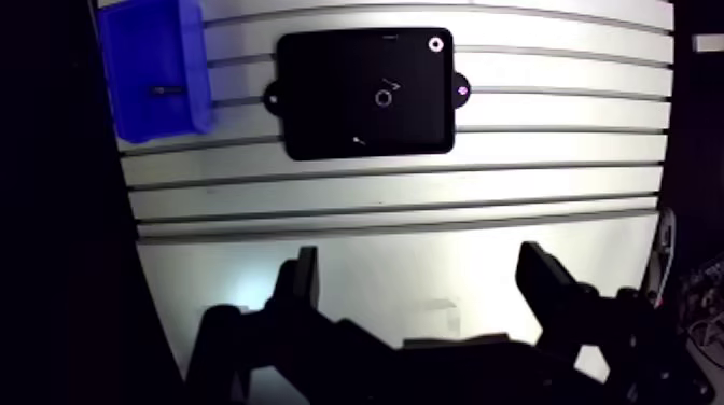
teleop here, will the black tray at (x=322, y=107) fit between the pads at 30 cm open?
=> yes
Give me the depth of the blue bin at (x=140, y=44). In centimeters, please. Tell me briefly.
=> Depth: 44 cm.
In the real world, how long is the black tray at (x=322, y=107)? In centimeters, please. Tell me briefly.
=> It's about 25 cm long.
